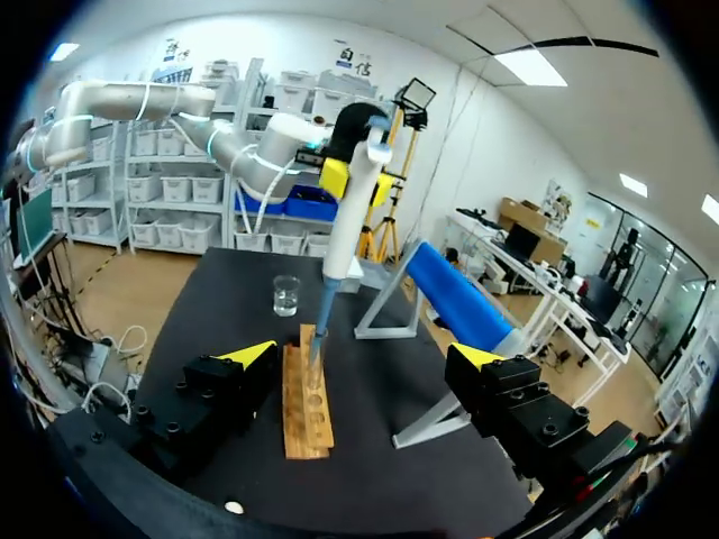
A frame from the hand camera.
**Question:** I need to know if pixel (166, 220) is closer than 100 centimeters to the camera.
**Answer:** No.

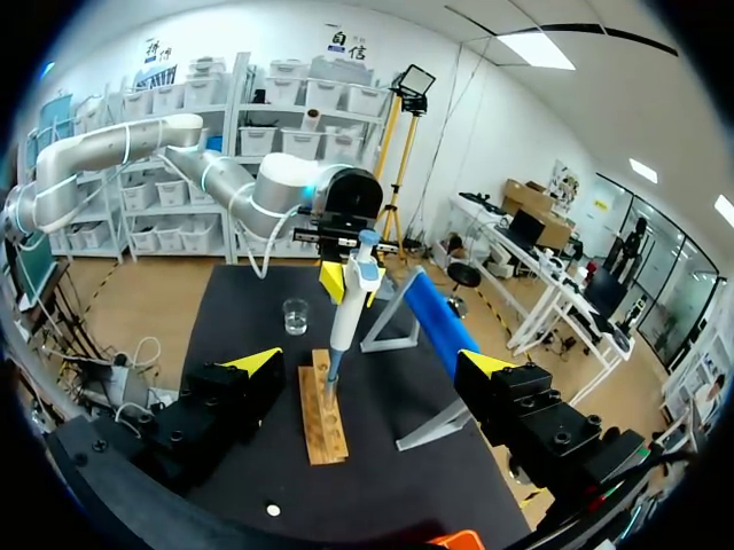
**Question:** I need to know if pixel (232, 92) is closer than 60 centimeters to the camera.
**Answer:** No.

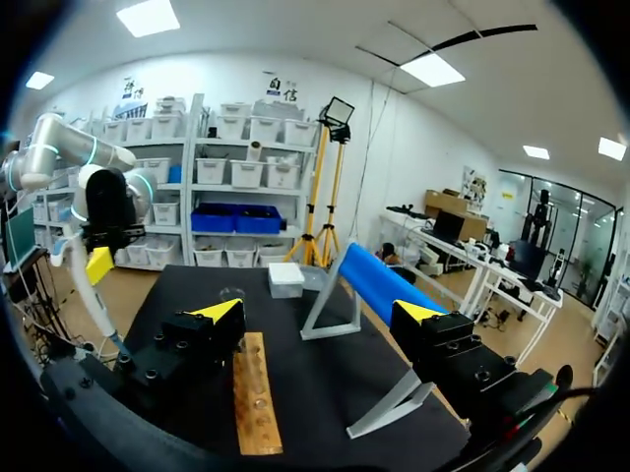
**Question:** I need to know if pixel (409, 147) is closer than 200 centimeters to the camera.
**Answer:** No.

